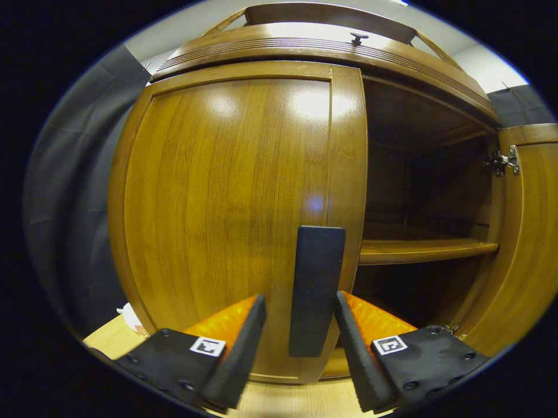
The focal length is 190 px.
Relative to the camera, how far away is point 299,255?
0.130 meters

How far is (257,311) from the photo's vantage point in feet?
0.382

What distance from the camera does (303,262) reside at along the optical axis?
0.130 meters

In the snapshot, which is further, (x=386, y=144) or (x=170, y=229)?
(x=386, y=144)

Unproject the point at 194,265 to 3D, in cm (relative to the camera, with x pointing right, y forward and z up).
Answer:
(-8.3, 16.0, -6.0)

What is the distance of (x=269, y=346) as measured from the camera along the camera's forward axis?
6.29 inches

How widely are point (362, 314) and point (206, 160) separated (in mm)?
185

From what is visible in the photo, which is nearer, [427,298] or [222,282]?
[222,282]

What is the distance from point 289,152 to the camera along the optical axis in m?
0.151

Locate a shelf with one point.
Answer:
(422, 249)

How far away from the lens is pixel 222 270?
159 millimetres

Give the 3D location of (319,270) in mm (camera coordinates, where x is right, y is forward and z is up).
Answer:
(30, 129, -53)

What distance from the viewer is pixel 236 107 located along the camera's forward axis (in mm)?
151

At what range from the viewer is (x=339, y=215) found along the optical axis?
14.8 cm

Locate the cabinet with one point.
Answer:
(324, 49)

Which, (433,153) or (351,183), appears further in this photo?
(433,153)

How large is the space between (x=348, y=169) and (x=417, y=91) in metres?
0.179

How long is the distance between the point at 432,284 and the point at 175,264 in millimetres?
474

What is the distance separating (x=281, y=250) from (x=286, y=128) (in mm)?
122
